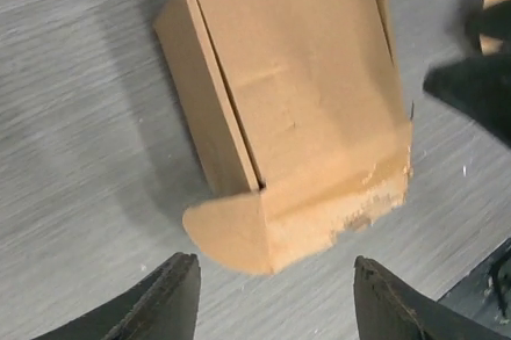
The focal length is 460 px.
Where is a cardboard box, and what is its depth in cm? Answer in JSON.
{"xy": [278, 43], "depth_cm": 22.2}
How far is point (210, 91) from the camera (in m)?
0.216
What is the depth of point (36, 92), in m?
0.227
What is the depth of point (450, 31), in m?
0.366
